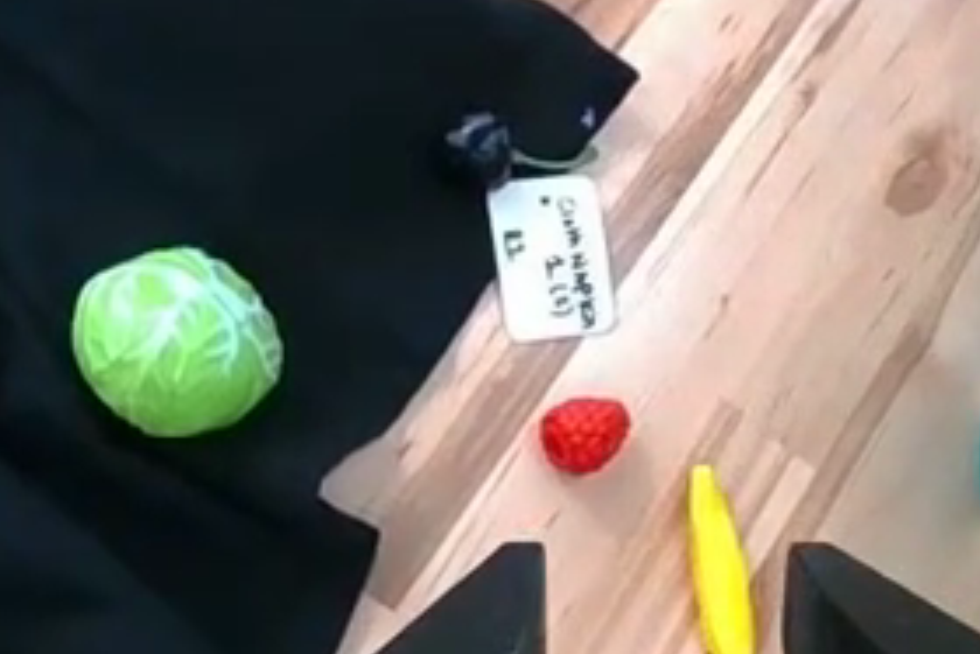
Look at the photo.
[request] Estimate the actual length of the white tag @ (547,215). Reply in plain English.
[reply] Probably 50 millimeters.
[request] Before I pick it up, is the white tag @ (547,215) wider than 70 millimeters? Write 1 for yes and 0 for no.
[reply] 0
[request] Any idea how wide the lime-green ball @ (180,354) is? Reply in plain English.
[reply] I'd put it at 48 millimeters.
